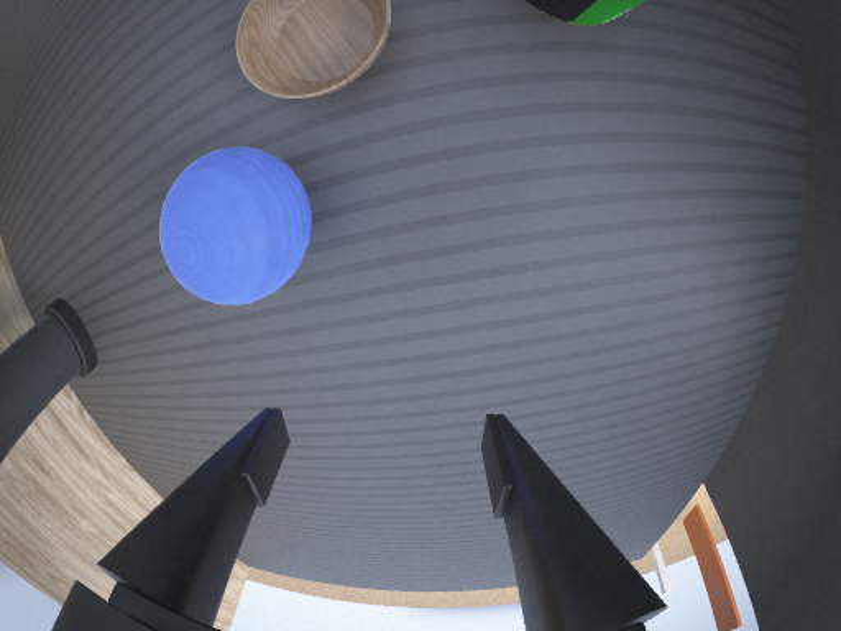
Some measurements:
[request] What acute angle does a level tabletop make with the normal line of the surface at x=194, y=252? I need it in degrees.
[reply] 82
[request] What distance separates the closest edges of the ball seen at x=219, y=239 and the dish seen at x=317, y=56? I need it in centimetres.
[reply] 2.3
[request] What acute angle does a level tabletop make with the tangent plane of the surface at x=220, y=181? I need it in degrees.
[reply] 49
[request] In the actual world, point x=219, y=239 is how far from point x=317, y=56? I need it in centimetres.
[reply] 9.5
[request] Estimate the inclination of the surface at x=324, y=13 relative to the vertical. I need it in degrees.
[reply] 90
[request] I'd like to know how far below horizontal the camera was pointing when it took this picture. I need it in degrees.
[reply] 61
